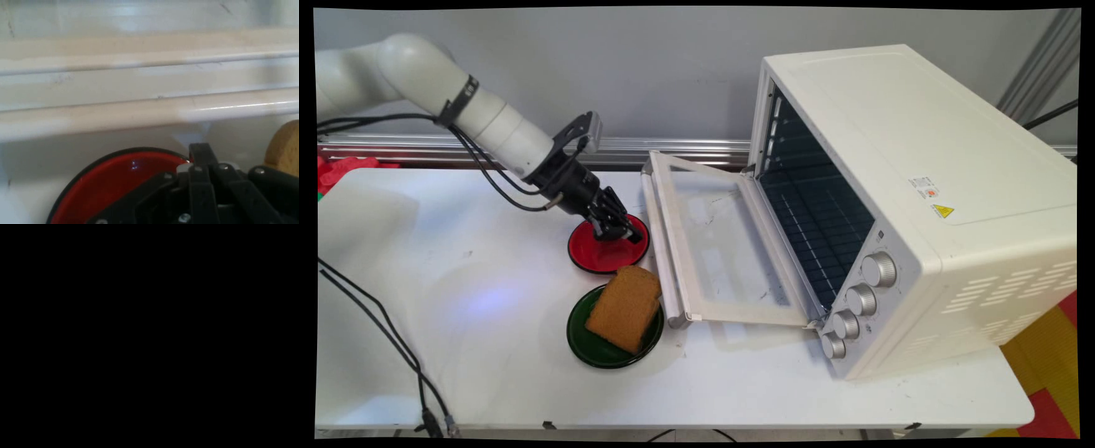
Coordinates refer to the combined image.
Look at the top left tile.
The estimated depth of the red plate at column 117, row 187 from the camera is 24.9 cm.
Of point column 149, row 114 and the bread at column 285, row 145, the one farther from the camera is the bread at column 285, row 145.
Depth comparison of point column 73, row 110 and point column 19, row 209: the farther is point column 19, row 209.
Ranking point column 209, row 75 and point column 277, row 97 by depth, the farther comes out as point column 209, row 75.
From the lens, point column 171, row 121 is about 18.9 cm away.
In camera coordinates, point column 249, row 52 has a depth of 17.9 cm.
